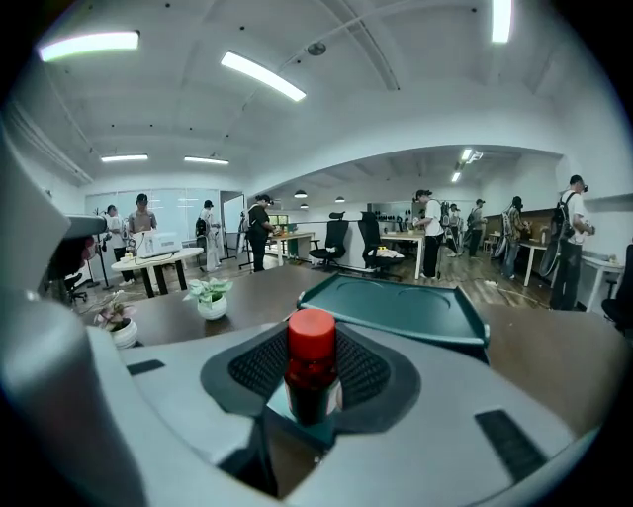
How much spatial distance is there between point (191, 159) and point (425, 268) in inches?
226.83

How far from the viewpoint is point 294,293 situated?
17.49 inches

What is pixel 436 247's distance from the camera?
7.197 ft

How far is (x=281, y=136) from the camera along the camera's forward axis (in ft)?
11.699

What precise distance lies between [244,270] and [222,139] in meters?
3.771

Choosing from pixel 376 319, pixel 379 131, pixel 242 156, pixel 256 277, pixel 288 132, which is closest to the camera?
pixel 376 319

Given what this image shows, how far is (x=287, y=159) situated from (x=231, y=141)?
185.2cm

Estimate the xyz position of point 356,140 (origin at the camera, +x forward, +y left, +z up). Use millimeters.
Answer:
(2378, -777, 2059)

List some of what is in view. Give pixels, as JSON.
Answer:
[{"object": "small bottle", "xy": [312, 362]}]

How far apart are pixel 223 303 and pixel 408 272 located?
318.3cm

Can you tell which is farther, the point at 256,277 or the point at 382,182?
the point at 382,182

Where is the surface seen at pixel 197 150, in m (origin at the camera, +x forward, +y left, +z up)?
(3.428, 3.691, 3.138)

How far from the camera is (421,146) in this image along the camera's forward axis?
1726 millimetres

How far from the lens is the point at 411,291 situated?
222 millimetres

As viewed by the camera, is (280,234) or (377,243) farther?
(280,234)

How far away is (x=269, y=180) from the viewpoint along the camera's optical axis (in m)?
4.291

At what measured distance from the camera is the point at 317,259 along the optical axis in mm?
3333

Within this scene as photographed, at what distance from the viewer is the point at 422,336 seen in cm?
12.4
